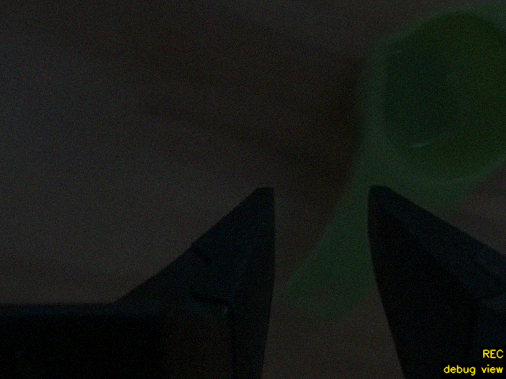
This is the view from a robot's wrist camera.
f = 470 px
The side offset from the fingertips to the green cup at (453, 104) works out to 6.2 cm right.
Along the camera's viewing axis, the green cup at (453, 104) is 19.8 cm out.
